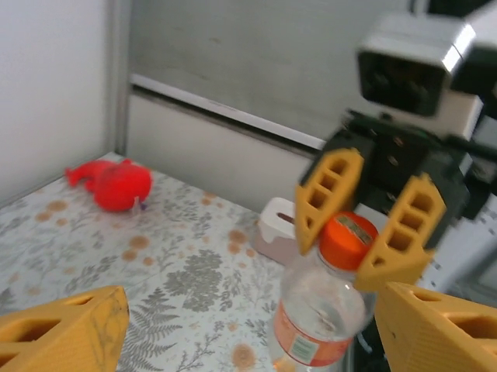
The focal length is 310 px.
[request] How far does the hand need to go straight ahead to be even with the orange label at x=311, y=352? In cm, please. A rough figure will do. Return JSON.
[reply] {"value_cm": 7}
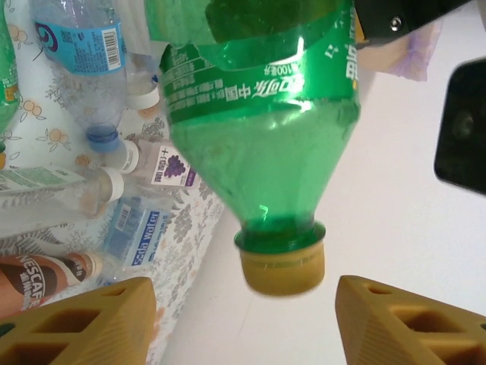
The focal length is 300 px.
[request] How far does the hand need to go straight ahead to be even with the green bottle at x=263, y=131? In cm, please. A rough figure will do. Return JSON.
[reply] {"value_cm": 1}
